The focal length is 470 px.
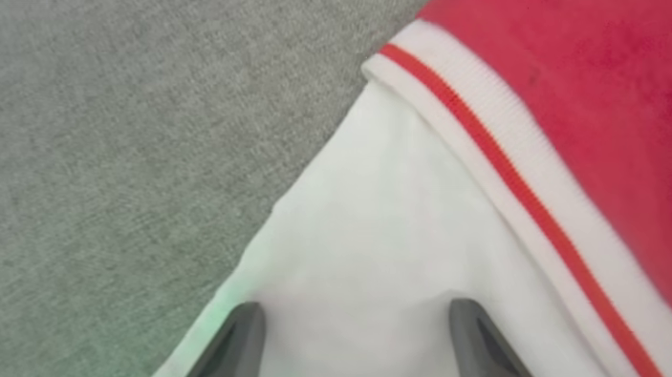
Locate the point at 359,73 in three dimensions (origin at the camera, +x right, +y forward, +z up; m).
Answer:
(0.006, 0.131, 0.031)

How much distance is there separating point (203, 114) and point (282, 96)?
0.071 feet

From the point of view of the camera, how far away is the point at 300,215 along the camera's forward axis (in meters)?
0.120

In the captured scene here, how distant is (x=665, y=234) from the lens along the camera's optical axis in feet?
0.354

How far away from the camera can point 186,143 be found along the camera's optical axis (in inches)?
5.08

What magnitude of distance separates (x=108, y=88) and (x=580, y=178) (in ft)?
0.410

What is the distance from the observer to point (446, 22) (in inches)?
5.14

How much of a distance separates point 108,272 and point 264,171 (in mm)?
47

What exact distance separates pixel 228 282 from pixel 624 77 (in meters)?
0.115

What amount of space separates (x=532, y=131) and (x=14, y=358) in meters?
0.140

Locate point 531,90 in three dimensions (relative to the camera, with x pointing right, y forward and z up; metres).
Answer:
(0.050, 0.122, 0.025)

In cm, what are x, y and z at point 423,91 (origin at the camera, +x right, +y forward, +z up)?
(2.3, 12.6, 2.5)

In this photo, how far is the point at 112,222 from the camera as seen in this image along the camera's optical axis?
12.4 centimetres

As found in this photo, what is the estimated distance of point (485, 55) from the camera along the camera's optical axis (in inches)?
4.97

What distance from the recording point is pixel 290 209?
12.0 centimetres

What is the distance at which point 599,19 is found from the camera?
0.420ft

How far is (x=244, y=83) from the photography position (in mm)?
132

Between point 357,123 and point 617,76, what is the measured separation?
70 mm
